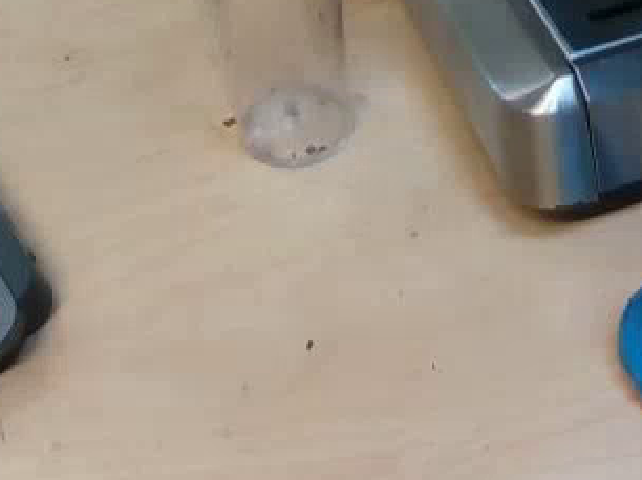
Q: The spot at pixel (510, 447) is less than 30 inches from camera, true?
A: yes
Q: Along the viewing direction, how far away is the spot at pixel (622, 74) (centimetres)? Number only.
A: 37.9
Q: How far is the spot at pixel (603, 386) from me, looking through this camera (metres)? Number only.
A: 0.376
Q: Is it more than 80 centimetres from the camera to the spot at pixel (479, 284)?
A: no
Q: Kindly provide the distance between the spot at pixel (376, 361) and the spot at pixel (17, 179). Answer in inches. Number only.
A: 6.1
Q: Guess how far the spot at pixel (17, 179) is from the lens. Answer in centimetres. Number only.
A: 46.0
